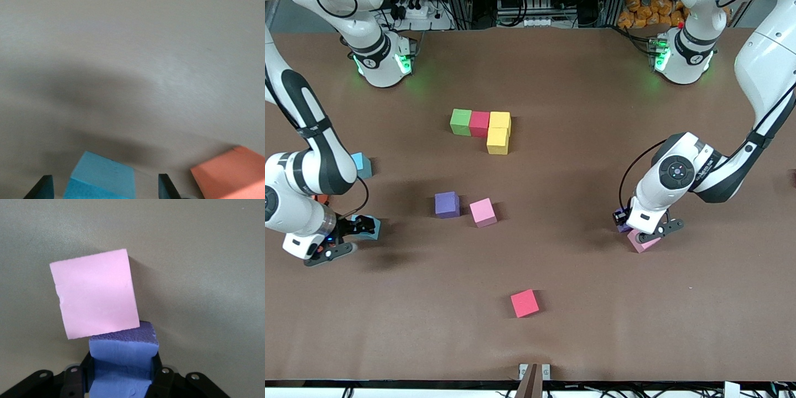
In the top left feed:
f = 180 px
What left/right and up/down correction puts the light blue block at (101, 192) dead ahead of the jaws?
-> Left by 3 mm / down by 2 mm
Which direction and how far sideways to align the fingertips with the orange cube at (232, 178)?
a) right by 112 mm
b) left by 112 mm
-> a)
